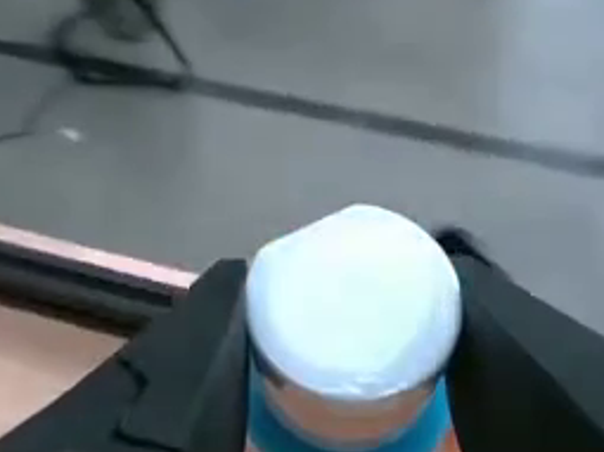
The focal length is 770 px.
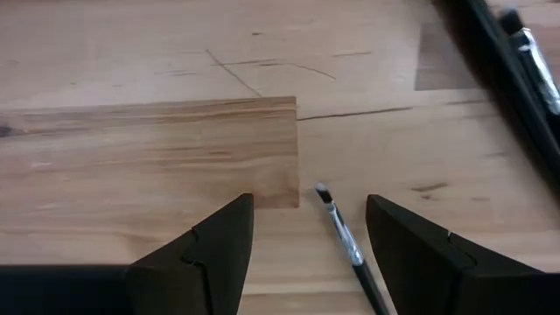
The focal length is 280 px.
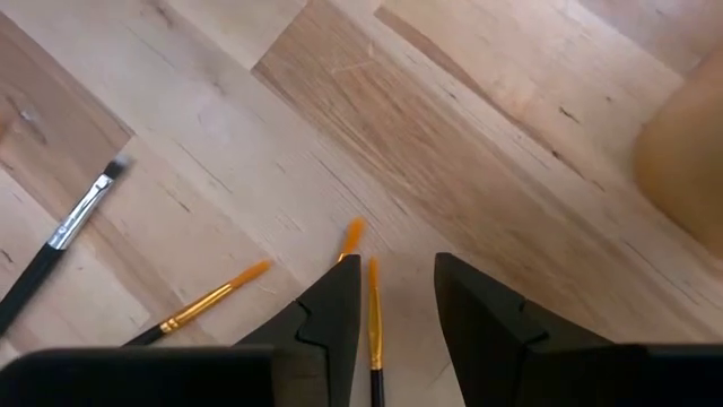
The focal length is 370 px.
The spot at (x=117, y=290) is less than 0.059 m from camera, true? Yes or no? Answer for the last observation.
no
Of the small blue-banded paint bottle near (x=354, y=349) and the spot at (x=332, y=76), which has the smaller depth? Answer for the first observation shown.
small blue-banded paint bottle near (x=354, y=349)
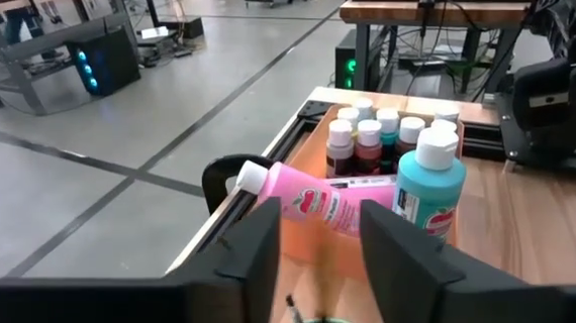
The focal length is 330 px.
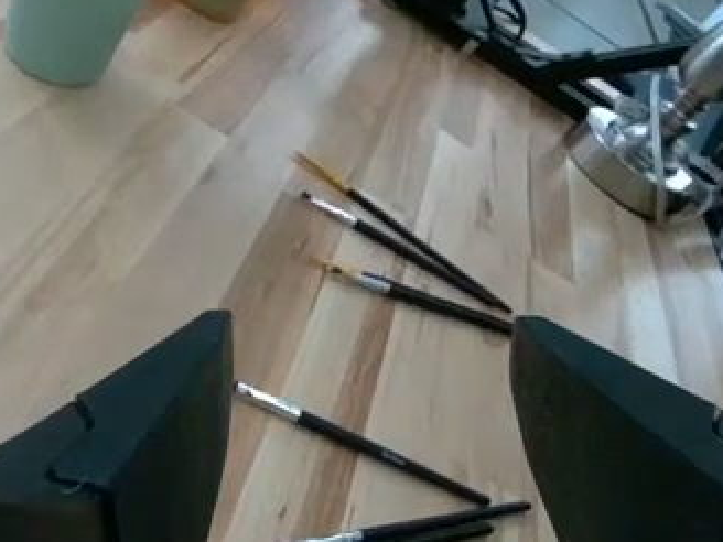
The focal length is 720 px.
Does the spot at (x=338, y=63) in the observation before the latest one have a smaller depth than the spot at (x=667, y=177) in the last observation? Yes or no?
no
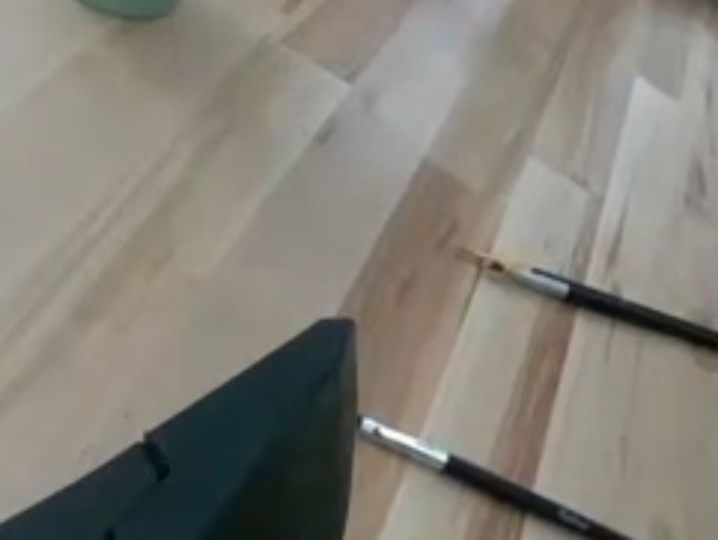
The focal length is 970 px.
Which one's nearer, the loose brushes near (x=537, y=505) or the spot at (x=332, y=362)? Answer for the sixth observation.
spot at (x=332, y=362)
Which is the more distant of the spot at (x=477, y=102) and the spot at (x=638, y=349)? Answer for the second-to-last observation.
spot at (x=477, y=102)
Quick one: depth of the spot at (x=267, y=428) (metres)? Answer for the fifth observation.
0.3
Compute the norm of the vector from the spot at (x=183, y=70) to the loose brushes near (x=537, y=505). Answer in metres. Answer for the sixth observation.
0.2
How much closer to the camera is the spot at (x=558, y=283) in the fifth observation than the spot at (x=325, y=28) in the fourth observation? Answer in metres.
3.8
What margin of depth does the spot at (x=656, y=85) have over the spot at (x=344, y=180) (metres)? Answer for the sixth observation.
0.2
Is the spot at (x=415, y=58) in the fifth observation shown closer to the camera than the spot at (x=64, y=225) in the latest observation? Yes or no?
no
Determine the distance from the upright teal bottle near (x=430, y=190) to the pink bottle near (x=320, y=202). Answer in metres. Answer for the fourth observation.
0.1
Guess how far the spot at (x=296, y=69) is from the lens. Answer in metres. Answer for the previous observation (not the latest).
0.5
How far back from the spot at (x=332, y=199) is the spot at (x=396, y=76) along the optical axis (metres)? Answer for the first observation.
0.4
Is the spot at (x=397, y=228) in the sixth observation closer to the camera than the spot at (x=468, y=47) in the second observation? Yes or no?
no
